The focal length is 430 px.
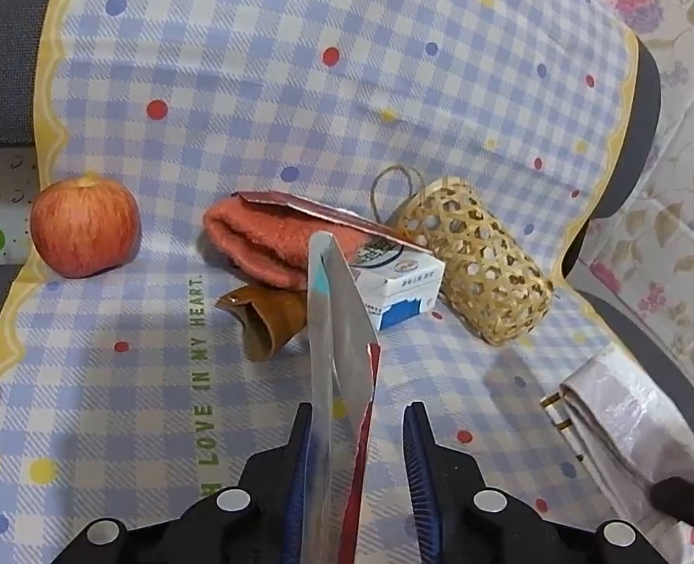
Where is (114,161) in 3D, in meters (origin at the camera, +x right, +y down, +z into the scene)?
(-0.170, -0.091, 0.278)

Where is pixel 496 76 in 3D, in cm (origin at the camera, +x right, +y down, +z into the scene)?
(13.3, -18.9, 34.7)

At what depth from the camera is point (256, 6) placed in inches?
9.67

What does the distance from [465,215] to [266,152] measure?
0.17 m

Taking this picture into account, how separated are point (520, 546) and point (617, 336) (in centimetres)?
46.6

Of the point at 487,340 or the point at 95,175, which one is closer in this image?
the point at 95,175

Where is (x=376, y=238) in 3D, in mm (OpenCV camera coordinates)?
(21, -32, 316)

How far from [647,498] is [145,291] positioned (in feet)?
1.11

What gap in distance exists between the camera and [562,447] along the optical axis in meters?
0.26

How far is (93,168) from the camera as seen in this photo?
0.28 meters

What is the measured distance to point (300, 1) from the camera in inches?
9.96

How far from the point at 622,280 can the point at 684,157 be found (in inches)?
9.95

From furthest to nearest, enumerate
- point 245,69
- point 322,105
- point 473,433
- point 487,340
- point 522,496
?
1. point 487,340
2. point 322,105
3. point 245,69
4. point 473,433
5. point 522,496

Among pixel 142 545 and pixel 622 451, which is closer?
pixel 142 545

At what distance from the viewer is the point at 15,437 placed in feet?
0.52

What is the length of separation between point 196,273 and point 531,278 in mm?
248

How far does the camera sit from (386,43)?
0.972 feet

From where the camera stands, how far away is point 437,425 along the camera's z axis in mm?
239

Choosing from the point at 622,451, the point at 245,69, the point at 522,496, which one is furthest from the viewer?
the point at 245,69

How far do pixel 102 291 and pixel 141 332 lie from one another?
0.167 feet

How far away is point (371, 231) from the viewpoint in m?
0.31

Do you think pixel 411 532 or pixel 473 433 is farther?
pixel 473 433

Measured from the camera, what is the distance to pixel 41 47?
0.20 m
